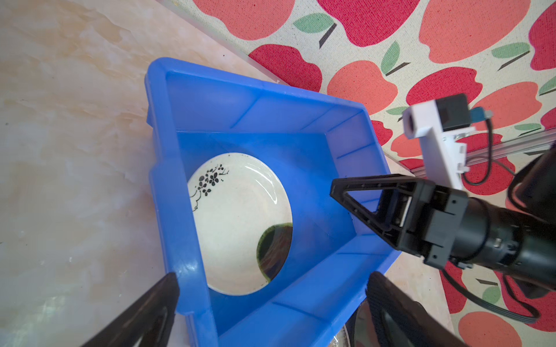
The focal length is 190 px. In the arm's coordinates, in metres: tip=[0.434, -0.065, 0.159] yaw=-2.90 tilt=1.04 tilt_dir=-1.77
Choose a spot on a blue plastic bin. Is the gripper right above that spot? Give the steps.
Blue plastic bin: pixel (217, 112)
Where the gripper would land: (187, 273)
Offset right in the image ≈ -0.009 m, after correcting for the viewing angle (in raw pixels, the point is right of the landing spot)
Offset up in the image ≈ 0.155 m
Image right, in the arm's axes = (cos(yaw), sin(yaw)) = (cos(-2.90), sin(-2.90)) = (-0.971, -0.239)
Image up, in the arm's axes = (-sin(yaw), cos(yaw)) = (0.239, -0.971)
Move = offset right * image right + offset up * image up = -0.009 * (-0.971, -0.239) + 0.155 * (0.239, -0.971) = (0.046, -0.148) m
Target = tip + move = (0.434, -0.065) + (0.046, -0.148) = (0.480, -0.213) m
Distance to move = sqrt(0.046^2 + (-0.148)^2) = 0.155 m
Lined up (within 0.02 m)? 0.155 >= 0.02, so no
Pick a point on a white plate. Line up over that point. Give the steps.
White plate: pixel (240, 203)
Where the gripper would land: (187, 273)
Offset right in the image ≈ 0.048 m
Offset up in the image ≈ 0.075 m
Image right, in the arm's axes = (cos(yaw), sin(yaw)) = (cos(-2.90), sin(-2.90)) = (-0.971, -0.239)
Image up, in the arm's axes = (-sin(yaw), cos(yaw)) = (0.239, -0.971)
Move = offset right * image right + offset up * image up = 0.048 * (-0.971, -0.239) + 0.075 * (0.239, -0.971) = (-0.029, -0.084) m
Target = tip + move = (0.434, -0.065) + (-0.029, -0.084) = (0.405, -0.149) m
Distance to move = sqrt((-0.029)^2 + (-0.084)^2) = 0.089 m
Lined up before moving (within 0.02 m)? 0.089 >= 0.02, so no
